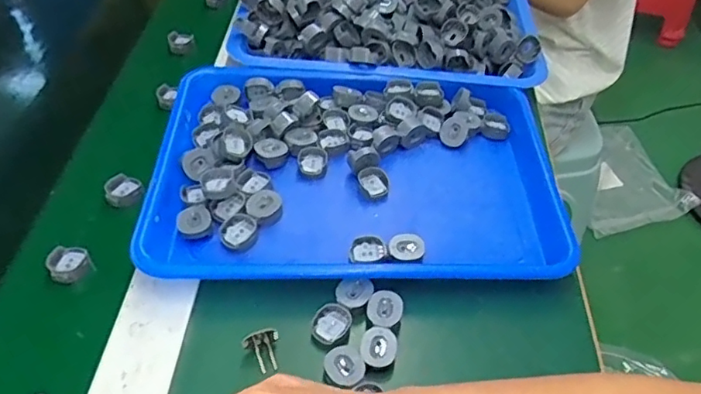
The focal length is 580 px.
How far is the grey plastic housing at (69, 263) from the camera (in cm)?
43.9
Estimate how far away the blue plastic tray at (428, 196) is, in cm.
51.0
